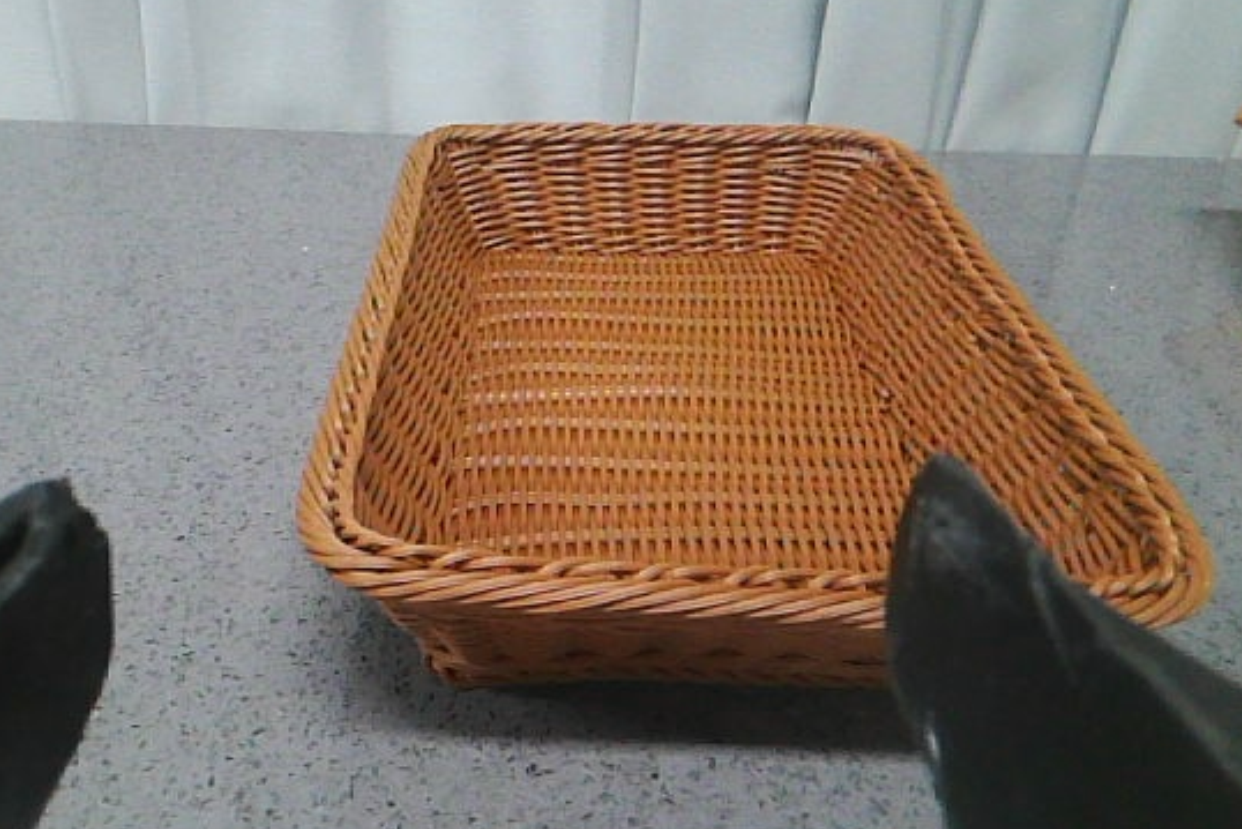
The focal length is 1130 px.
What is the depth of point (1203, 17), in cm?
70.4
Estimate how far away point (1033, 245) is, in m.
0.617
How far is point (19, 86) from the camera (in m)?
0.726
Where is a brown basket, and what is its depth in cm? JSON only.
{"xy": [659, 366], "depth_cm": 47.7}
